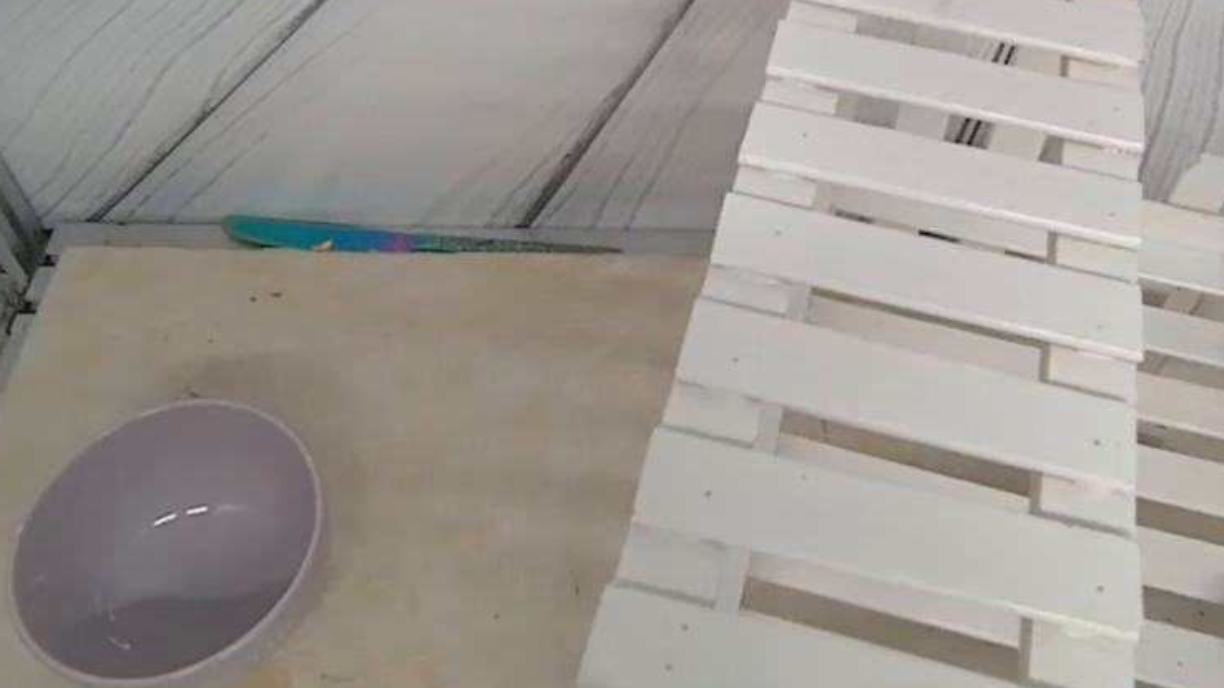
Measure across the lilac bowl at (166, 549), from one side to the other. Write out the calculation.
Actual size ≈ 10.2 cm
Edges: (85, 447), (249, 645)
Apparent size = √((249 − 85)² + (645 − 447)²) = 257 px
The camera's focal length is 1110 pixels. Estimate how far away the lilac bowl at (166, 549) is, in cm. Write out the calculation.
Distance from the camera = focal length × actual size / apparent size = 1110 × 10.2 / 257 = 44.1 cm
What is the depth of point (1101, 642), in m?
0.215
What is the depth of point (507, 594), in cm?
49.0
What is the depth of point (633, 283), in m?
0.599
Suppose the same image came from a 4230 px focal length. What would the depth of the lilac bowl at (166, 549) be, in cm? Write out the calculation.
Distance from the camera = focal length × actual size / apparent size = 4230 × 10.2 / 257 = 167.9 cm
